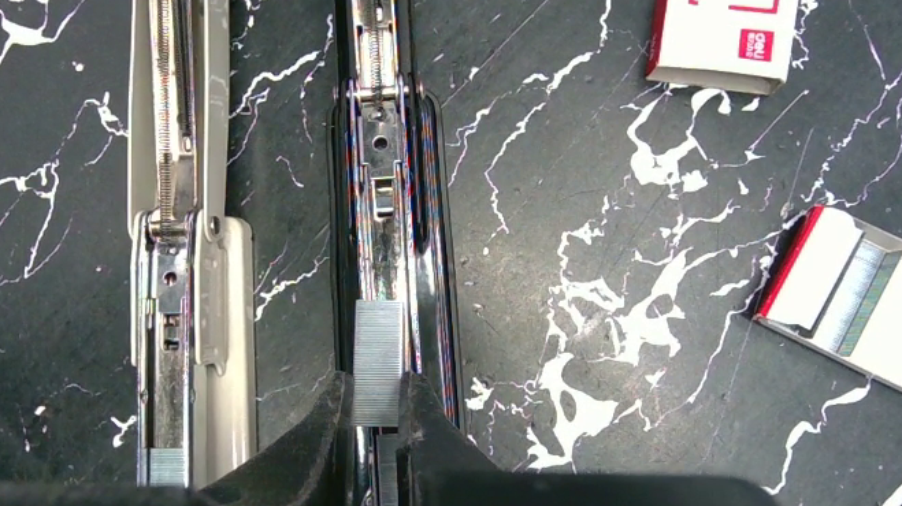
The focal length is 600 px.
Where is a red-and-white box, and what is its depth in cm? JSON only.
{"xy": [723, 22], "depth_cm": 17.8}
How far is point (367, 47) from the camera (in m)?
0.177
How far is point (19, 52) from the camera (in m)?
0.205
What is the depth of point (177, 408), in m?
0.171
